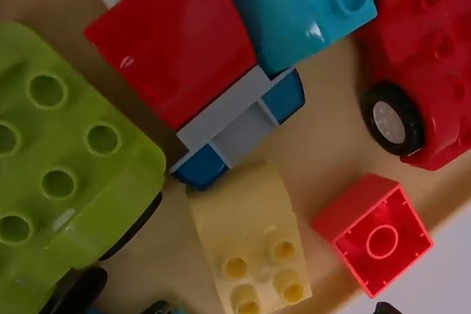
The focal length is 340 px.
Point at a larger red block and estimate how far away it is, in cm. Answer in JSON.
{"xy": [178, 44], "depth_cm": 8.1}
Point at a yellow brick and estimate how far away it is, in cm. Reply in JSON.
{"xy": [246, 221], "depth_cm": 10.8}
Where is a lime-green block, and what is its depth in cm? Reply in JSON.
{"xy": [73, 172], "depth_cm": 8.4}
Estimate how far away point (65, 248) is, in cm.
8.6
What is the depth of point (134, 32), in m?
0.076
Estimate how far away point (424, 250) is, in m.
0.126
